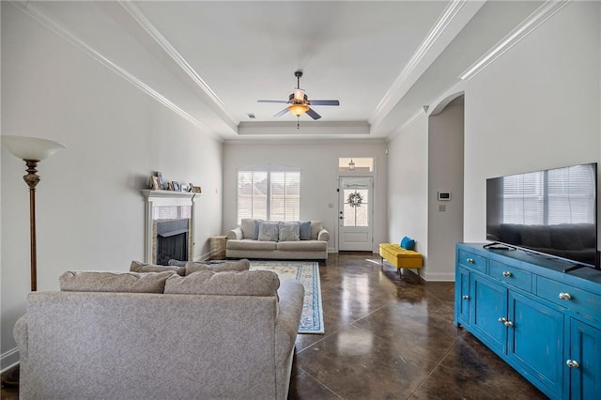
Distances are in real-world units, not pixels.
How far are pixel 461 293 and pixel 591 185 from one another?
158 centimetres

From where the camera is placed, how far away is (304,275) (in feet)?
15.9

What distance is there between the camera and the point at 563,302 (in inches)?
67.3

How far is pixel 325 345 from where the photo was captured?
100 inches

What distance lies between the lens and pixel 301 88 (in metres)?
4.37

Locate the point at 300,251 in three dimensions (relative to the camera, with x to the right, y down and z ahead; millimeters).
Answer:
(10, 1129, 5910)

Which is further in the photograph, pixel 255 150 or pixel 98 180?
pixel 255 150

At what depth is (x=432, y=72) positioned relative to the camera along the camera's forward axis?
10.9ft

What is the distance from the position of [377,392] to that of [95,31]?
12.8 ft

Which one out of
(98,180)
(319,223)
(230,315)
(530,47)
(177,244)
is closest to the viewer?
(230,315)

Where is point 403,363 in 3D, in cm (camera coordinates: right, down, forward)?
(87, 139, 228)

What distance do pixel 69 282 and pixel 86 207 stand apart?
1.38 metres

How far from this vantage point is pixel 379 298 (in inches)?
149

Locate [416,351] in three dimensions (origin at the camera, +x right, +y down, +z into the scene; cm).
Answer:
(106, 139, 246)

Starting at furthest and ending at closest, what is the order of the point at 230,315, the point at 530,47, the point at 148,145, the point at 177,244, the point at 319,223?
1. the point at 319,223
2. the point at 177,244
3. the point at 148,145
4. the point at 530,47
5. the point at 230,315

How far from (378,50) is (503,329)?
10.3 feet

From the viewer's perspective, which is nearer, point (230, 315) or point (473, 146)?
point (230, 315)

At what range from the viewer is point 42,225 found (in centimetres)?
235

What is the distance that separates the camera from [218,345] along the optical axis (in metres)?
1.60

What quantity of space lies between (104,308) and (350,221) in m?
5.99

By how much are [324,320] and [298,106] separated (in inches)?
105

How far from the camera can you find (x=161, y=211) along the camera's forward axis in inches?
166

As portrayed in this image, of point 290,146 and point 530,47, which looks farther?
point 290,146
